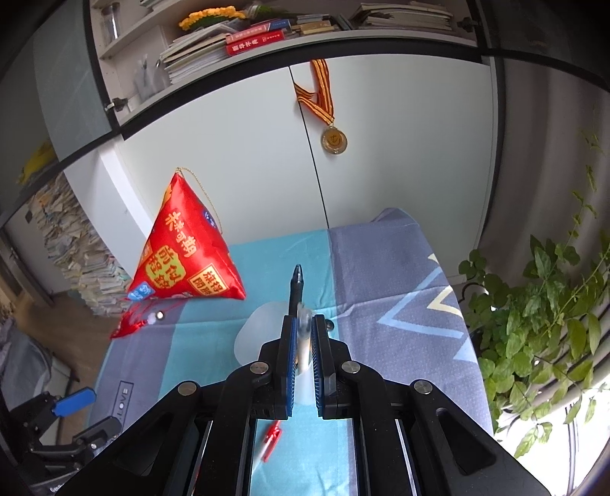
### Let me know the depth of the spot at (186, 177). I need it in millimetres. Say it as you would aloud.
Five hundred fifty-five millimetres.

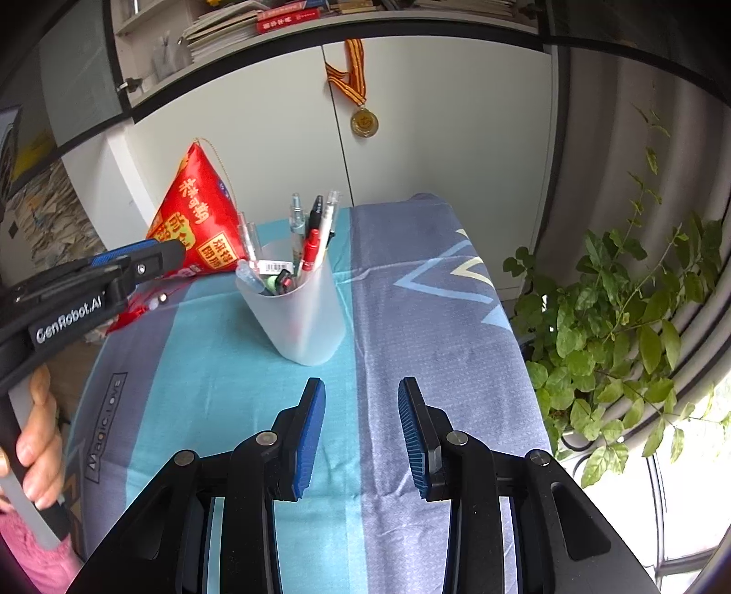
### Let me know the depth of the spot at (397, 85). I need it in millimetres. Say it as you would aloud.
Four hundred thirty-eight millimetres.

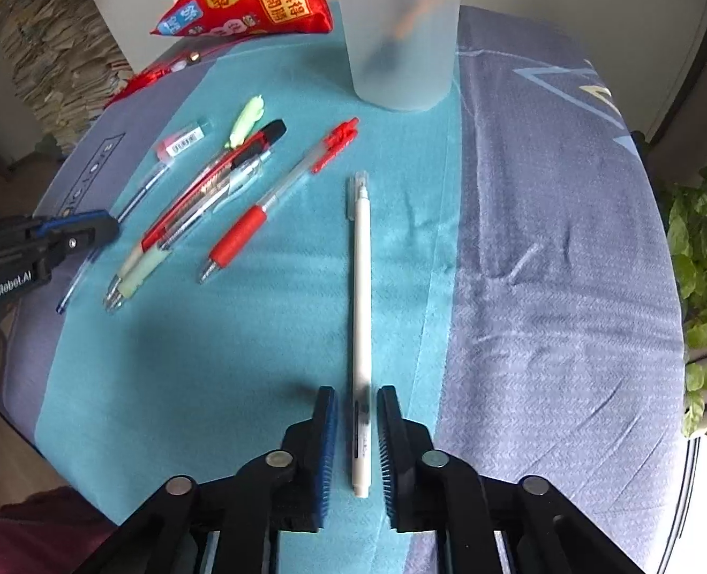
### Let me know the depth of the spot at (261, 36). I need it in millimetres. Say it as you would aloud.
Three hundred one millimetres.

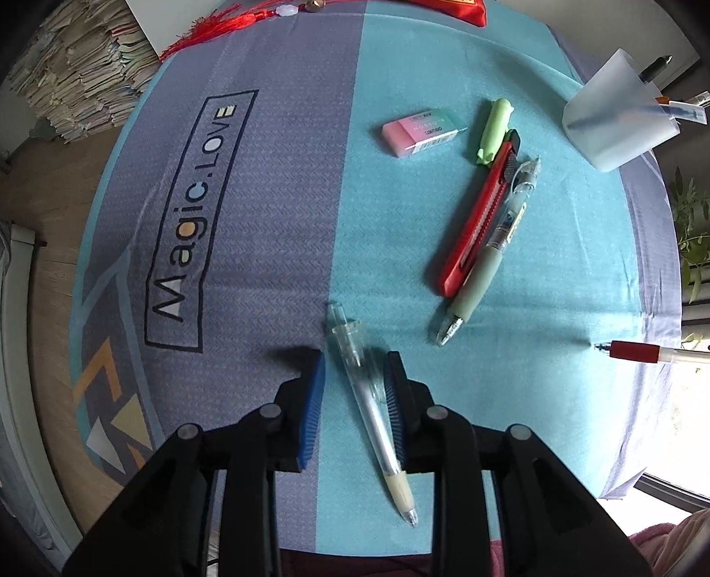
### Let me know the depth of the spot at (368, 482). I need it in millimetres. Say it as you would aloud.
One hundred nineteen millimetres.

